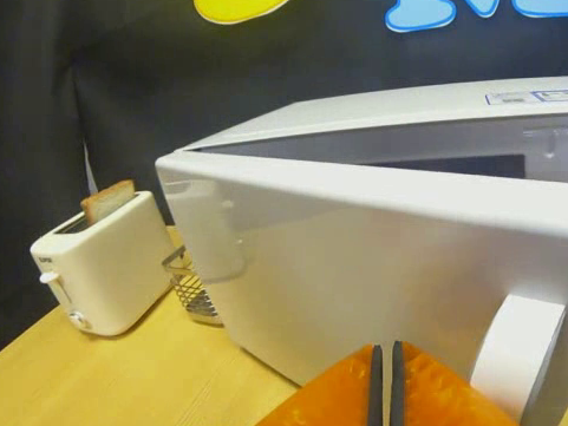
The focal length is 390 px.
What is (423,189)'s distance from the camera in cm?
12.9

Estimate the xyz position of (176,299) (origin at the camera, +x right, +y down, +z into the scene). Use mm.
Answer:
(-174, 151, 579)

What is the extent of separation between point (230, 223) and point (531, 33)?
1.712 feet

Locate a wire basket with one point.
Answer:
[195, 289]

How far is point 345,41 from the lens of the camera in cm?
58.2

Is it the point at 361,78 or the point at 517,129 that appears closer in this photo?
the point at 517,129

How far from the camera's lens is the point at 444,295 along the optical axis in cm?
13.0

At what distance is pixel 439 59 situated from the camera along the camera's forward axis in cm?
51.8

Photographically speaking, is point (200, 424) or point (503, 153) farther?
point (200, 424)

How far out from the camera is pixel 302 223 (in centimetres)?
17.7

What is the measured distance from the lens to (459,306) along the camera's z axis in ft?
0.418

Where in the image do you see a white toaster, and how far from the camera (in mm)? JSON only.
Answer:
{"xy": [105, 262], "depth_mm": 483}

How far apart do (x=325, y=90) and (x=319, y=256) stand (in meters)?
0.530

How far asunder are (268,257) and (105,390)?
354 millimetres

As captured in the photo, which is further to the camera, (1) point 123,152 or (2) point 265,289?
(1) point 123,152

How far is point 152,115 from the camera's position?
32.09 inches

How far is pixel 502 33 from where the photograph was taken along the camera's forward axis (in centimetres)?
44.6

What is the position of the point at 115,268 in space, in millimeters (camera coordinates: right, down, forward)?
(-239, 87, 498)
